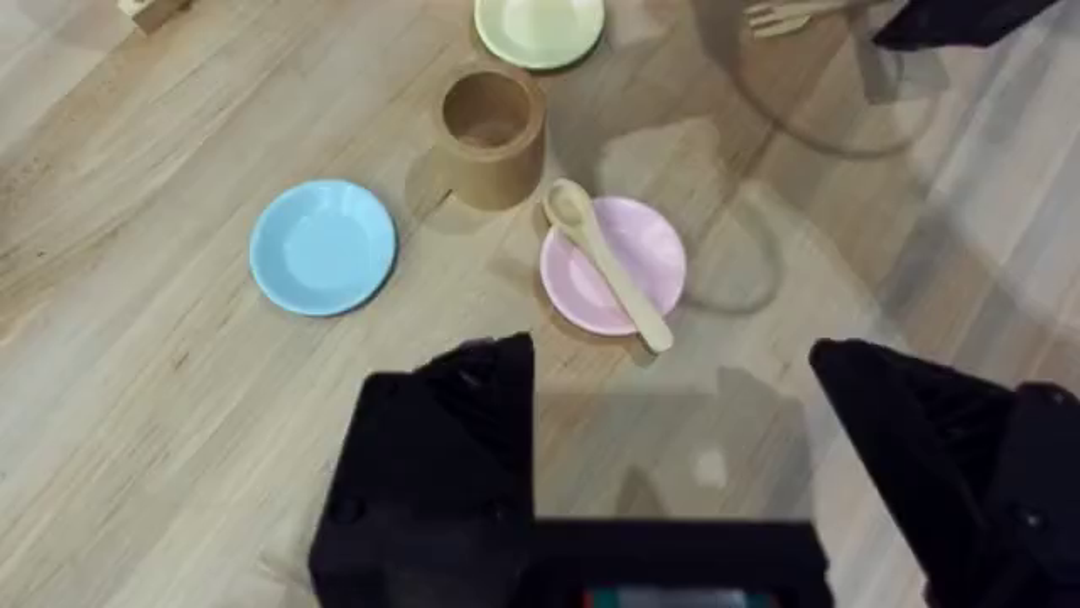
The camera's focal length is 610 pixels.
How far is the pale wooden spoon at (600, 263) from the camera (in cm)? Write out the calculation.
Real size ≈ 10.8 cm
Edge pixels: (552, 184), (655, 353)
Size in pixels = √((655 − 552)² + (353 − 184)²) = 198 px
Distance = focal length × real size ÷ size in pixels = 610 × 10.8 ÷ 198 = 33.3 cm
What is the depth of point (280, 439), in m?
0.320
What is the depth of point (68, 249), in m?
0.347
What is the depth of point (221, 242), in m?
0.348
